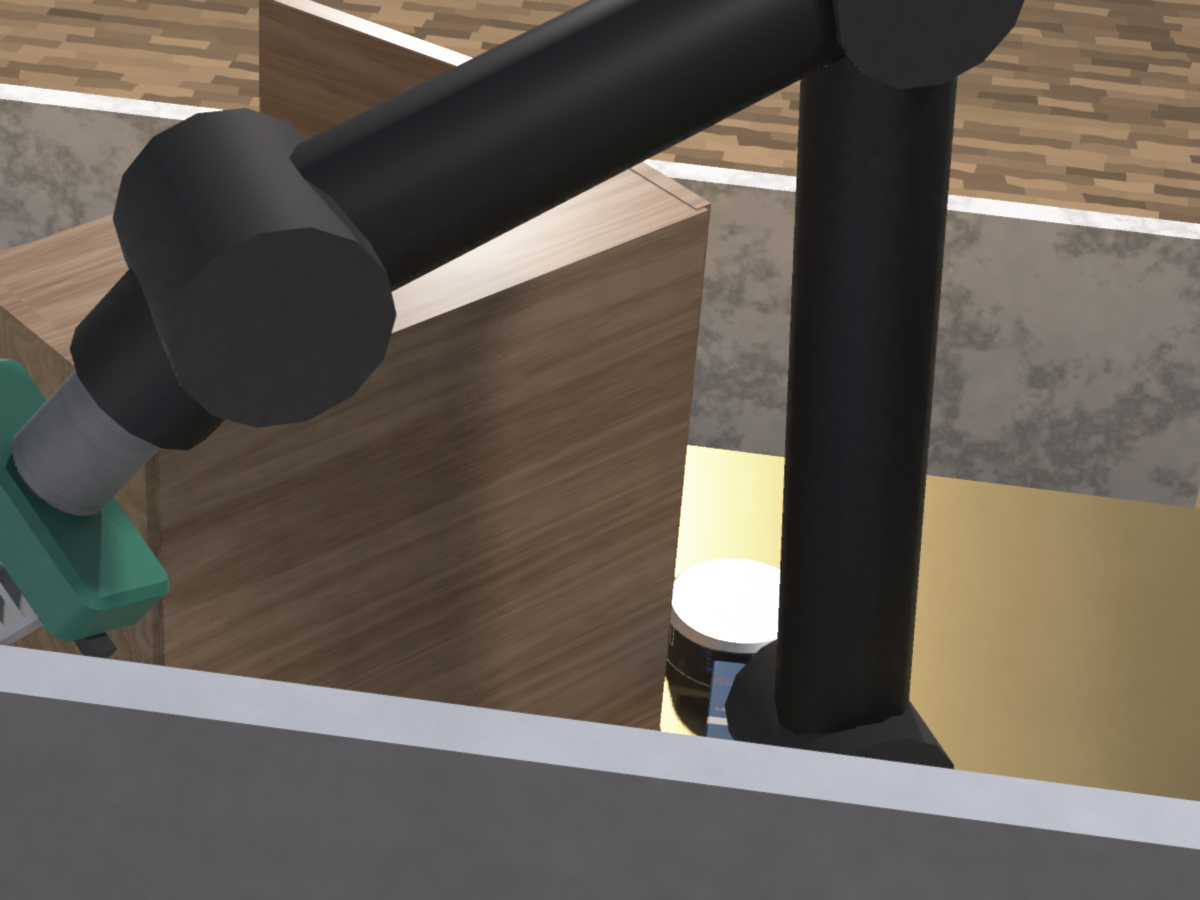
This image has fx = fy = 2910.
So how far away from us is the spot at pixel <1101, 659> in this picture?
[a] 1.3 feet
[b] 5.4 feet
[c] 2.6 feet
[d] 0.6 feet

[b] 5.4 feet

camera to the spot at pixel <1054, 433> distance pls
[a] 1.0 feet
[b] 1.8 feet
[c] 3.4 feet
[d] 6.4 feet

[d] 6.4 feet

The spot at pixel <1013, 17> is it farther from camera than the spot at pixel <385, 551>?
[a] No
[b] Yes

[a] No

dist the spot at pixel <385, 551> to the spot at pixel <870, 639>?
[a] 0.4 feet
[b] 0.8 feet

[b] 0.8 feet

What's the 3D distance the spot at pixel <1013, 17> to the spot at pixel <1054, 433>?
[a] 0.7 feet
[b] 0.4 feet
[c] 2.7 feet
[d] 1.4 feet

[c] 2.7 feet

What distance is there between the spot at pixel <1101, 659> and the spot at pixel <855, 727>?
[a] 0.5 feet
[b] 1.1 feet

[b] 1.1 feet

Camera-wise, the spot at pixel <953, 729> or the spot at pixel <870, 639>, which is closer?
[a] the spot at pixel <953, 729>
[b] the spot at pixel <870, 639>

[b] the spot at pixel <870, 639>

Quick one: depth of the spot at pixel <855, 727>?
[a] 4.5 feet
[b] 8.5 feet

[a] 4.5 feet

